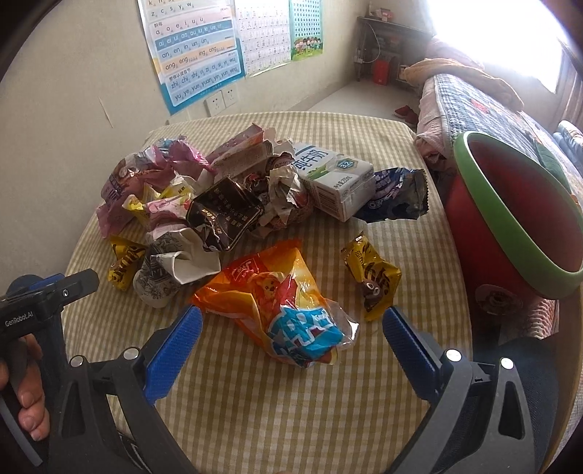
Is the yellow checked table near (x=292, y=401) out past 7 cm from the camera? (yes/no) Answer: yes
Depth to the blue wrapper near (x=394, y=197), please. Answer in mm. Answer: around 185 mm
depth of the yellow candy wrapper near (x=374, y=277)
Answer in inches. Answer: around 7.2 in
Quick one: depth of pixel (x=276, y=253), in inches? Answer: around 7.6 in
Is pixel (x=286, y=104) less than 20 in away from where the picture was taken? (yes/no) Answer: no
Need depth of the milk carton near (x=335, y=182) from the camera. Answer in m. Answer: around 0.184 m
